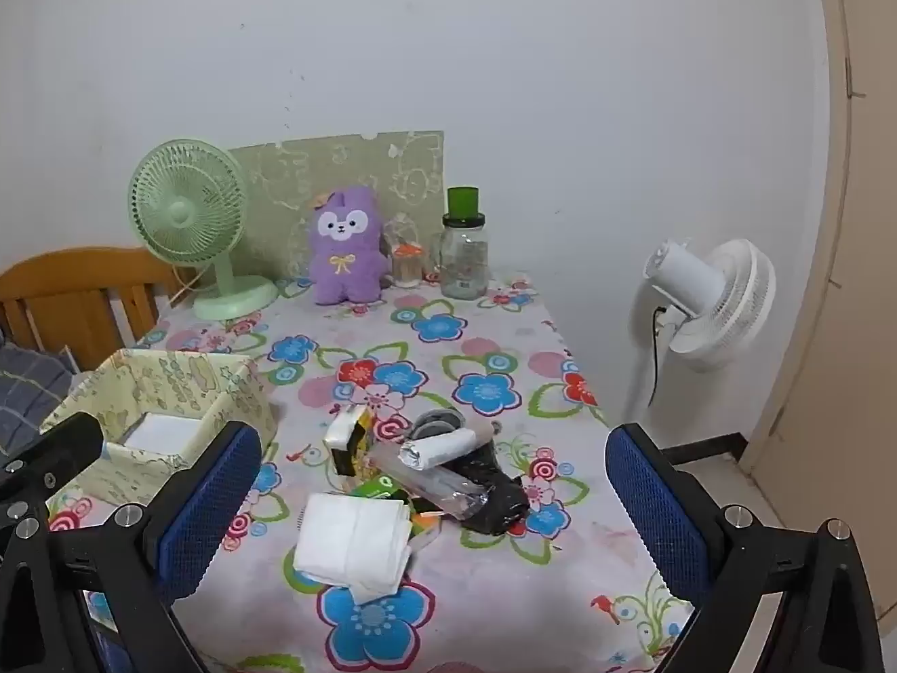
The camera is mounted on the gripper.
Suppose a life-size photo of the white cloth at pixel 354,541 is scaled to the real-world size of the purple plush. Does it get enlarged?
yes
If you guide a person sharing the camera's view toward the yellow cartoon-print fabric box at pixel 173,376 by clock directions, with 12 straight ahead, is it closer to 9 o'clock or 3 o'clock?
9 o'clock
